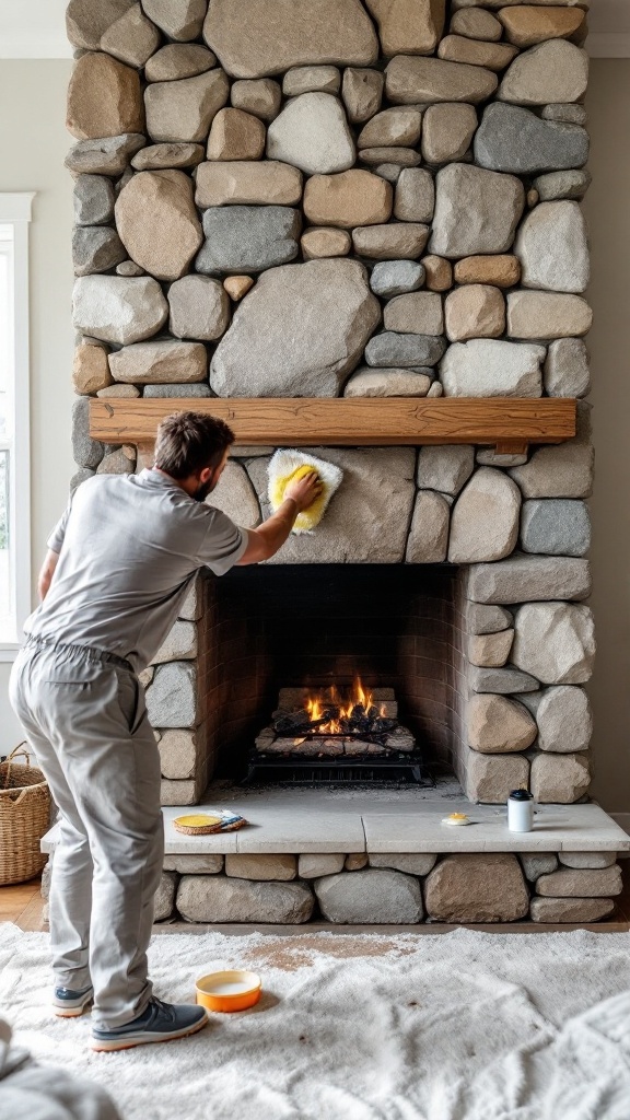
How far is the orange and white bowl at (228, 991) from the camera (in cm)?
246.3
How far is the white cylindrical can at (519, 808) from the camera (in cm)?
302.3
